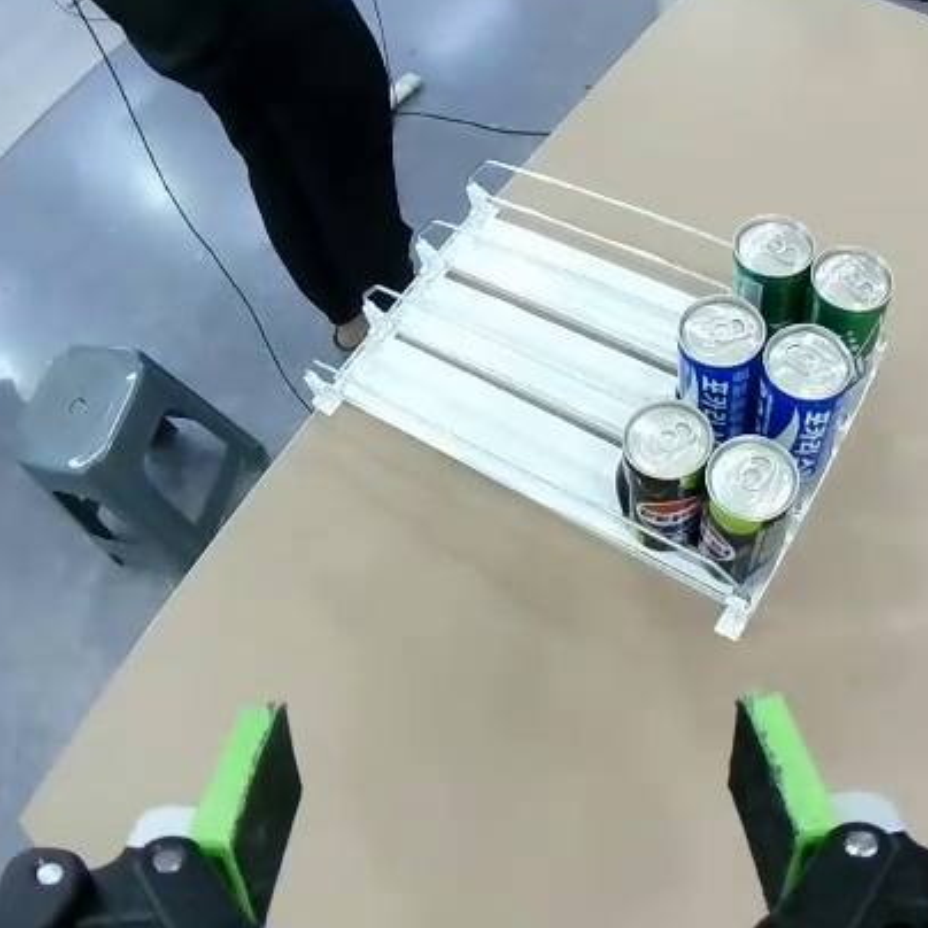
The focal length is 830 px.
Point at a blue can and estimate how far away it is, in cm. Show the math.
Location: (724, 331)
Endpoints: (681, 369), (759, 369)
Size in pixels = 759 - 681 = 78 px
Actual size ~ 4.6 cm
Depth = focal length * actual size / size in pixels = 830 * 4.6 / 78 = 48.9 cm
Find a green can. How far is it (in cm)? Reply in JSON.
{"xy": [775, 244], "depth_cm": 48.7}
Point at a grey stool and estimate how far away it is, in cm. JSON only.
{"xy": [106, 405], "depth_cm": 133.8}
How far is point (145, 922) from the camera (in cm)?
8.6
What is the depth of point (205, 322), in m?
1.977
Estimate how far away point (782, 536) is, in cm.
47.4
